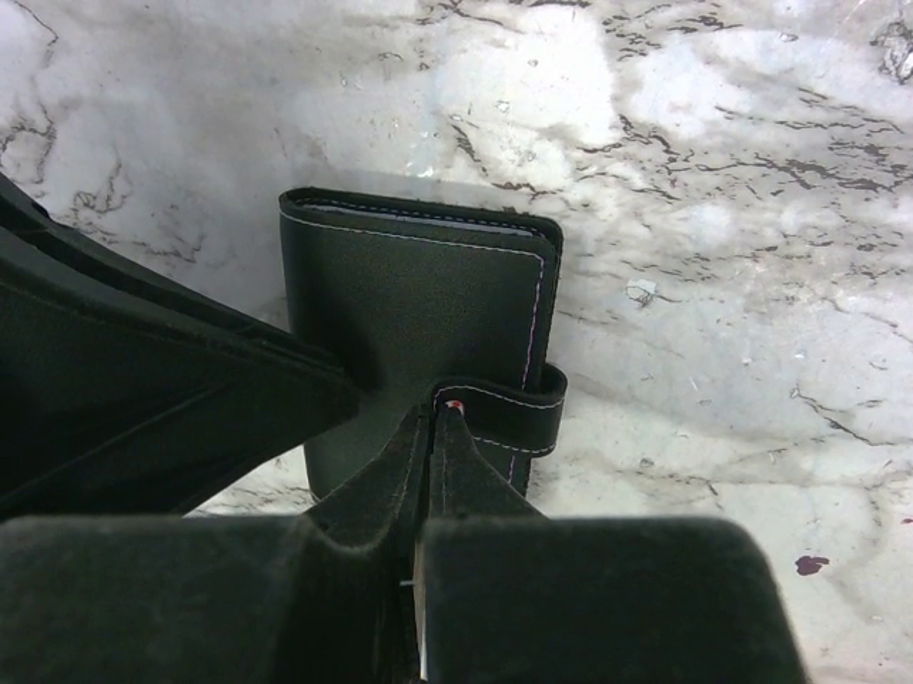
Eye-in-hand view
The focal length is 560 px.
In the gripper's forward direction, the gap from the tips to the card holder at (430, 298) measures 18 mm.
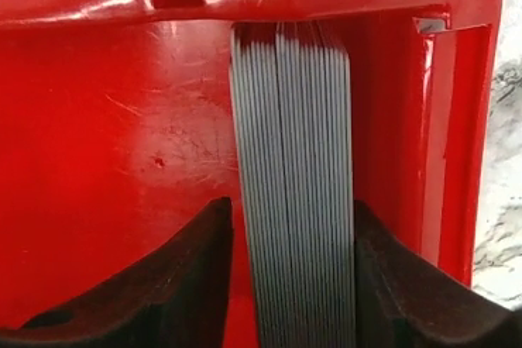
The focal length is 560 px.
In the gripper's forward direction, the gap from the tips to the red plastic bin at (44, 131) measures 29 mm.
